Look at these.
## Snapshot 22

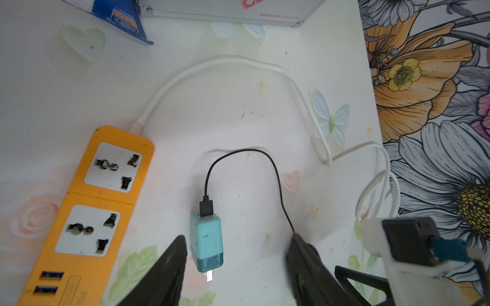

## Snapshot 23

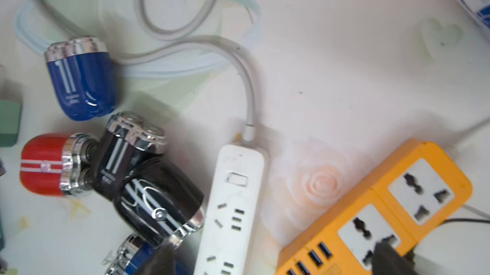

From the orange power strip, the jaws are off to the left as seen in the photo.
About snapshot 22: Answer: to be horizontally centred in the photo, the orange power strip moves right.
